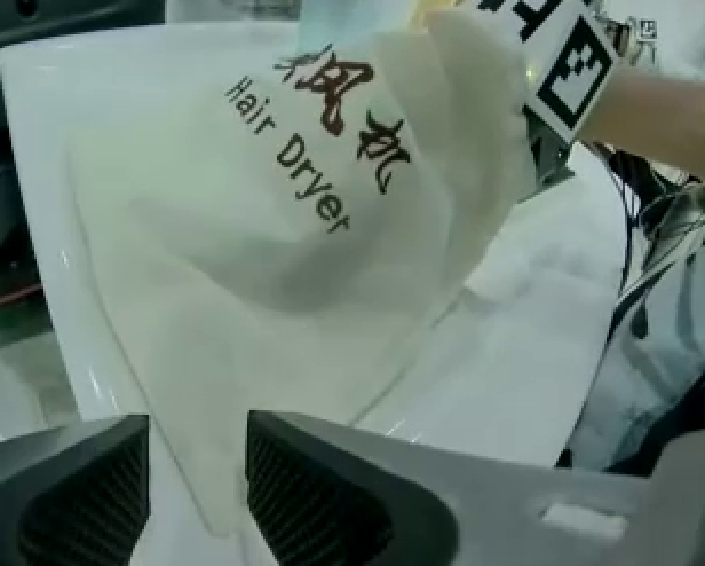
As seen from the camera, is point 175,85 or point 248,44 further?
point 248,44

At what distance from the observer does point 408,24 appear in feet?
1.370

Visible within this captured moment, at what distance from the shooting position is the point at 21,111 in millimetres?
151

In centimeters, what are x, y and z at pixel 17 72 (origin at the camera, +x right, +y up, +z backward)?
(-25.6, 17.6, -15.8)

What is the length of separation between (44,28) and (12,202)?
0.273m

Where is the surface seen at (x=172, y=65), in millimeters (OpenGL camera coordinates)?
(-156, 212, -261)

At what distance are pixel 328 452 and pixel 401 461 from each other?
0.016 meters

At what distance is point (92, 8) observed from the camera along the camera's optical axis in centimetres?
28.4

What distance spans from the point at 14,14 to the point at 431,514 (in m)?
0.532

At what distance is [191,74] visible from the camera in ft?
0.884

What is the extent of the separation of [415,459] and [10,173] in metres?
0.568

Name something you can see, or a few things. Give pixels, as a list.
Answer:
- cream cloth bag (273,223)

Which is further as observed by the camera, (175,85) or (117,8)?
(117,8)

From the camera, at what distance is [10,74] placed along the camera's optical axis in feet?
0.505

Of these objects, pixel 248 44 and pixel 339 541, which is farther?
pixel 248 44

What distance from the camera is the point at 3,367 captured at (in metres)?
0.431

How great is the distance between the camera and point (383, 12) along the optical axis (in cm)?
38.5

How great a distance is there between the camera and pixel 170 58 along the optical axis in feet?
0.864
